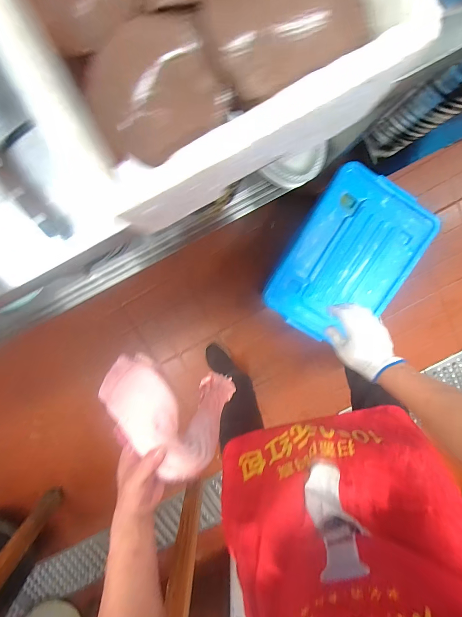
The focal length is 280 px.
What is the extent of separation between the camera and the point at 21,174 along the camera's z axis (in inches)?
14.20

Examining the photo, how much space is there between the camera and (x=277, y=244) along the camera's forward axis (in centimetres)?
112.2

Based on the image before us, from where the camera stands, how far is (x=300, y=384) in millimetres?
1238

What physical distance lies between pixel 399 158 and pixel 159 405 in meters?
0.903

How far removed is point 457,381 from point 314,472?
108.9 cm

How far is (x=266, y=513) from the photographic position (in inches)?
19.89

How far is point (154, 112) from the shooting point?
25.7cm

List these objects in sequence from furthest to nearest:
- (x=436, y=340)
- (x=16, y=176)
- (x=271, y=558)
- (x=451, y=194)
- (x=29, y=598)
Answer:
(x=29, y=598) → (x=436, y=340) → (x=451, y=194) → (x=271, y=558) → (x=16, y=176)

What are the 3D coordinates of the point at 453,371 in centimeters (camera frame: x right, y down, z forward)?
(97.4, 27.5, 121.3)

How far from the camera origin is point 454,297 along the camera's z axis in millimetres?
1172

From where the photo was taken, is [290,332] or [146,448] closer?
[146,448]

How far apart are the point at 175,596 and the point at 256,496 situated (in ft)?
1.773

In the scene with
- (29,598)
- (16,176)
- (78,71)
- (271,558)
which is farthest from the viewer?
(29,598)

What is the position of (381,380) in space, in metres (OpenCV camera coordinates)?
(0.253, 0.120, 0.465)

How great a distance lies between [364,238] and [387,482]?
2.067 ft

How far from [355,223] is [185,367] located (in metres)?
0.843

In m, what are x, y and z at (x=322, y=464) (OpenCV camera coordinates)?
(0.173, 0.297, 0.527)

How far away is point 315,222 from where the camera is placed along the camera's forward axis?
81.8 cm

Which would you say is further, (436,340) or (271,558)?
(436,340)

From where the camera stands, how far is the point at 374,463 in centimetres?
51.4

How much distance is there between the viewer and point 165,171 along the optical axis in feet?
0.731

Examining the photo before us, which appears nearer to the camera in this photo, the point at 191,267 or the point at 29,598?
the point at 191,267

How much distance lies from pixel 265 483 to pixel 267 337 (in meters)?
0.669
